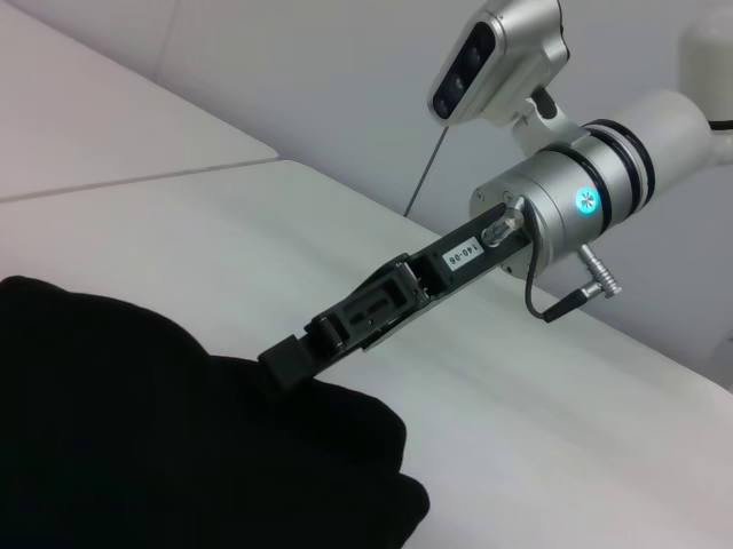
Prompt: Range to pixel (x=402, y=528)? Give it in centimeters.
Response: 33.0

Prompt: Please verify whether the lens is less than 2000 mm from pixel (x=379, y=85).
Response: yep

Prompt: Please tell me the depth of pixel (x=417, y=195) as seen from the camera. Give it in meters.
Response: 0.848

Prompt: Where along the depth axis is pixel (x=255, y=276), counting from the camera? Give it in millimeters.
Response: 526

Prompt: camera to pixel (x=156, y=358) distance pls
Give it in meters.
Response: 0.349

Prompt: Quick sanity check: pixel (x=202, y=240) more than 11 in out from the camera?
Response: yep

